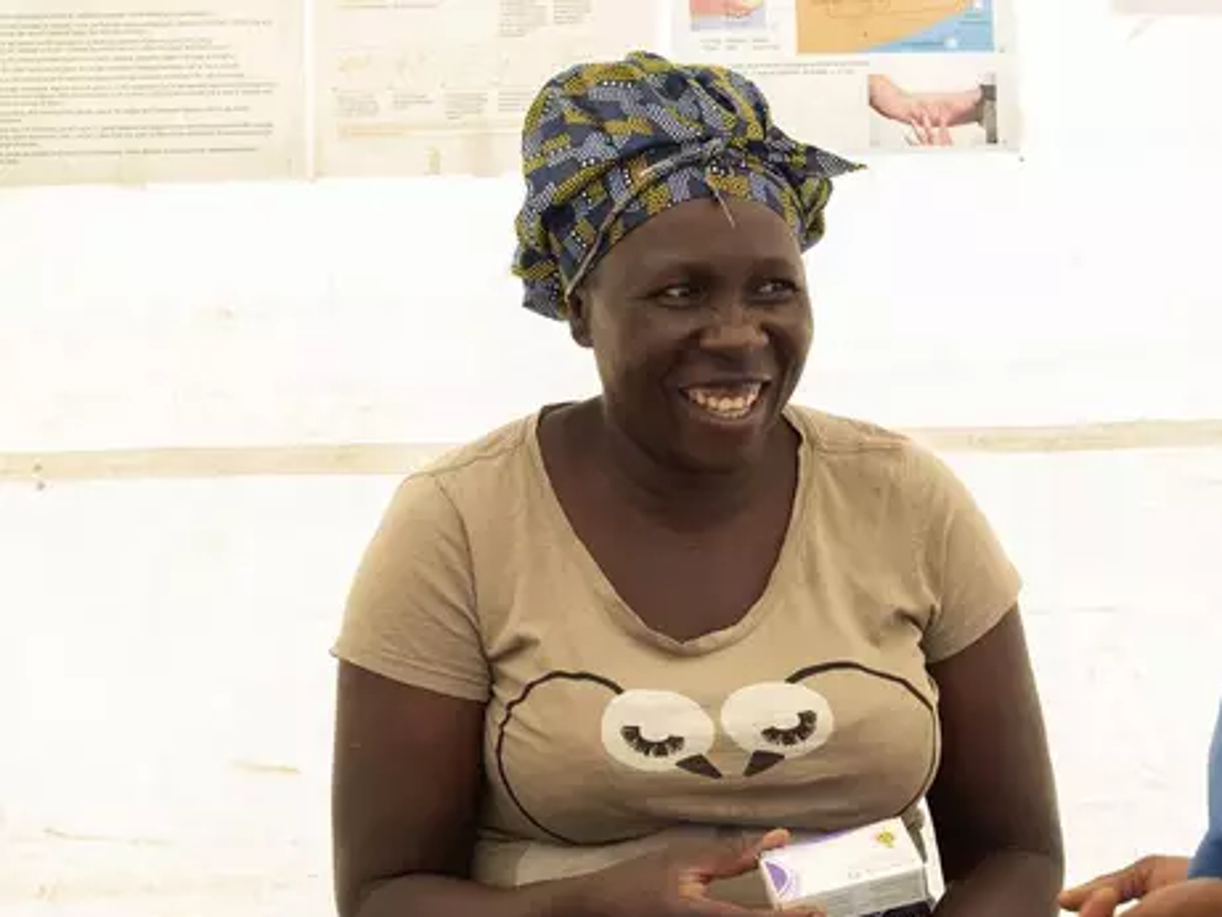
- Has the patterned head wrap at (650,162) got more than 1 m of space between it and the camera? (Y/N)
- Y
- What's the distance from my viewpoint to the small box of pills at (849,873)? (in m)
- 1.9 m
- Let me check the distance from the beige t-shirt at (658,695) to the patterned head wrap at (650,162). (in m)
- 0.4 m
